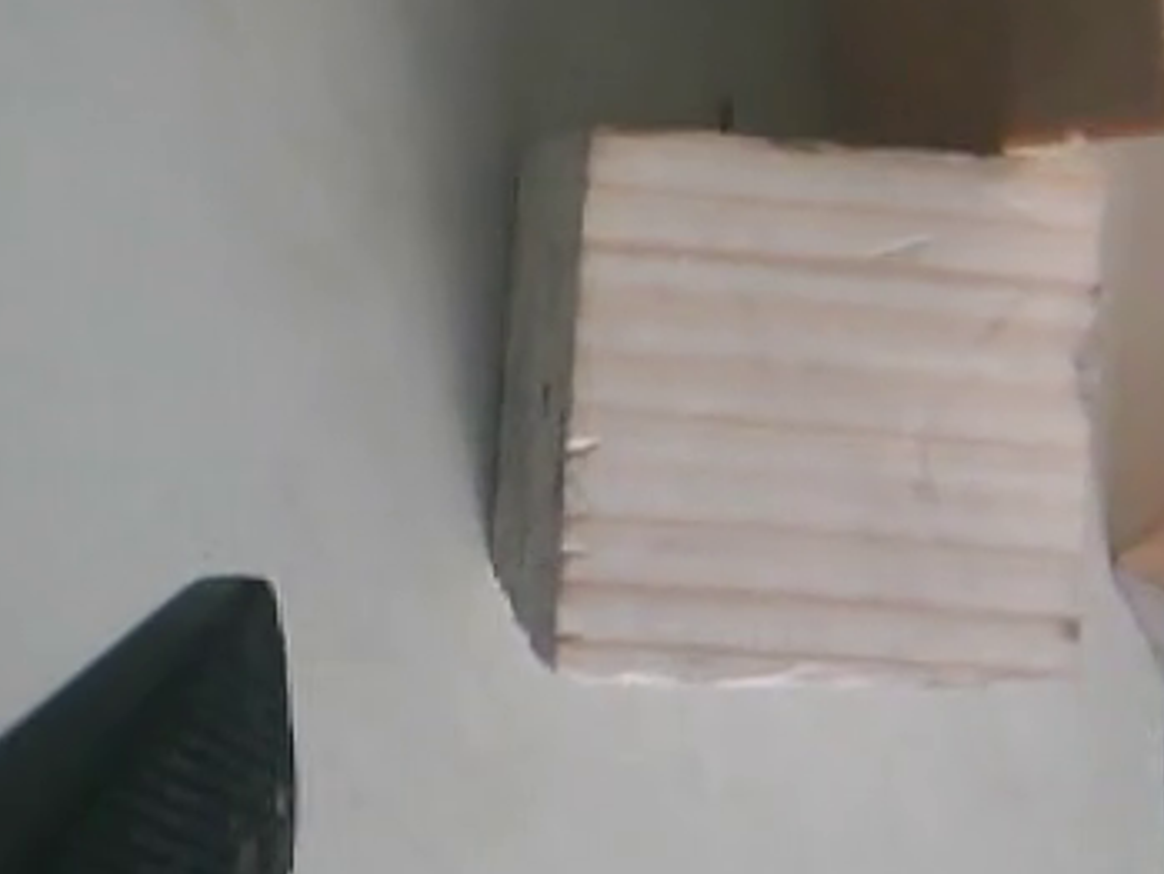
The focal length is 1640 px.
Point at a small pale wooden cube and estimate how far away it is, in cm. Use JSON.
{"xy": [798, 428], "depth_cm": 14.9}
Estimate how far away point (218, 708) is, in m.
0.103
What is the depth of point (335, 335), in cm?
18.8
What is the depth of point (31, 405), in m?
0.181
